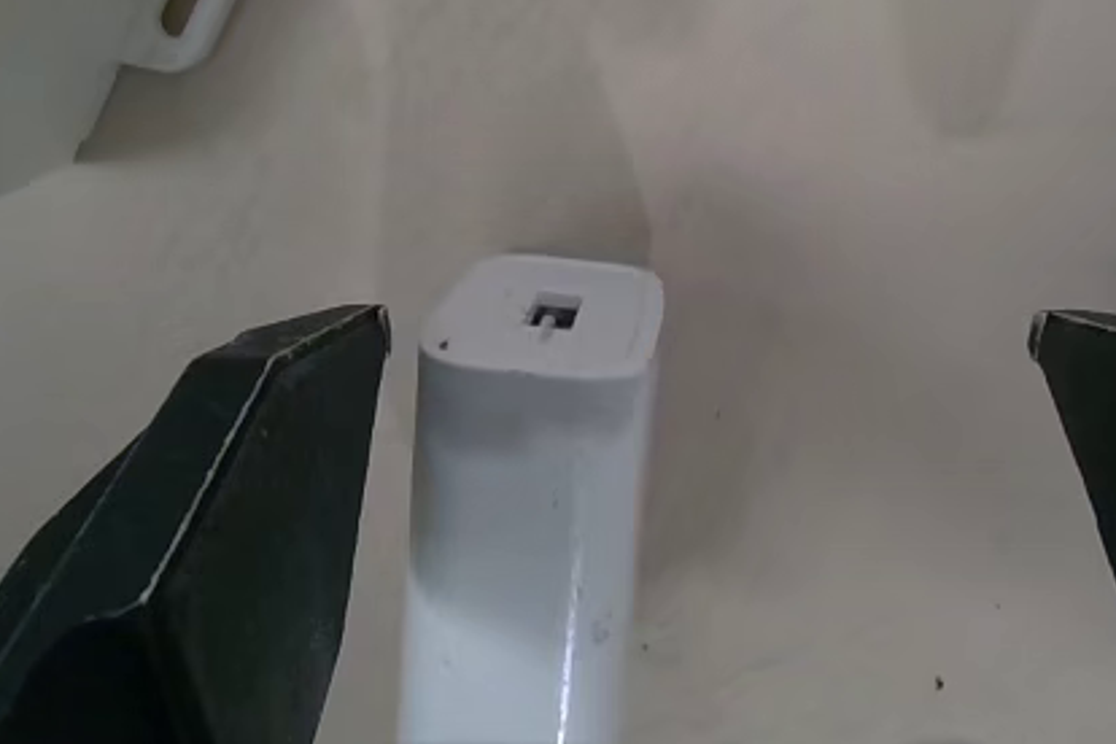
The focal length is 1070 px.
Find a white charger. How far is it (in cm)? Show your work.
Pixel: (540, 343)
Edges: (412, 499), (641, 515)
Size in the image = √((641 - 412)² + (515 - 499)²) = 230 px
Actual size ≈ 2.2 cm
Distance from the camera = focal length × actual size / size in the image = 1070 × 2.2 / 230 = 10.2 cm
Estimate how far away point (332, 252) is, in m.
0.133
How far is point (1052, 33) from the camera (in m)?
0.123
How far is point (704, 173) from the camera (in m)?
0.128
